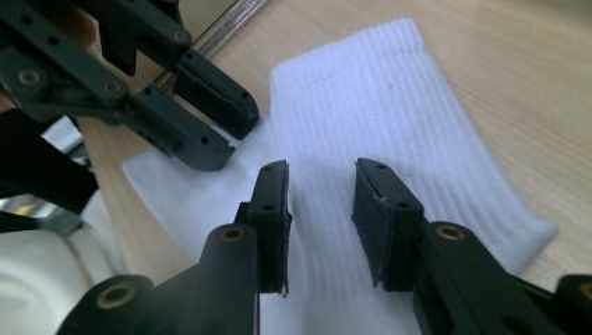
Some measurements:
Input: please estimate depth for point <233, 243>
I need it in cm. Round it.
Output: 6
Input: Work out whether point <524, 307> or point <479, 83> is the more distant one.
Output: point <479, 83>
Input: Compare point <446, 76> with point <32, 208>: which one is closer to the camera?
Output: point <446, 76>
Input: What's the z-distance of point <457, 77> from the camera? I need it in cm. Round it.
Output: 12
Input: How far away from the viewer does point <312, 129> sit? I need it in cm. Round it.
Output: 11
